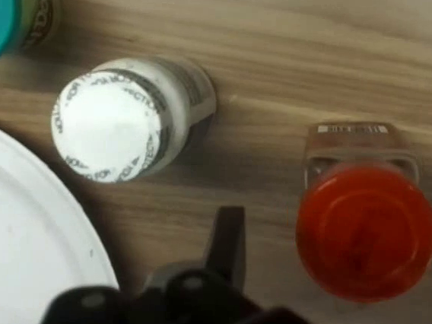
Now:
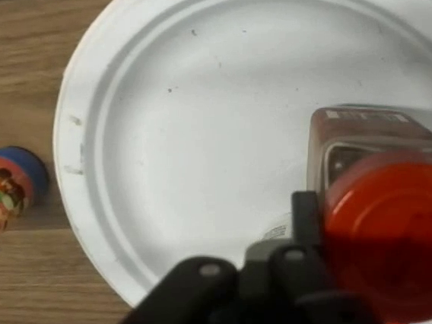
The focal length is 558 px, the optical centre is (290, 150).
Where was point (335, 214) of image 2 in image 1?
moved
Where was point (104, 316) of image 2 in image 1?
out of view
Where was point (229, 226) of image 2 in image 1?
out of view
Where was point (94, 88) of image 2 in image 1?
out of view
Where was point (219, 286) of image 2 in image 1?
on the gripper
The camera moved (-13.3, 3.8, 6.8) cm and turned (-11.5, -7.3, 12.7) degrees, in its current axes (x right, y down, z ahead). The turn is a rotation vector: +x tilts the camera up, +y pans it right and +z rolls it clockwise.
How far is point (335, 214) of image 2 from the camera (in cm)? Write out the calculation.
Same point in image 1: it moved, so can't triangulate
Depth by eye ≈ 13.9 cm
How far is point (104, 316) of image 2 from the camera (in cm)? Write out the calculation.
Same point in image 1: out of view, so can't triangulate
Depth by eye ≈ 32.5 cm
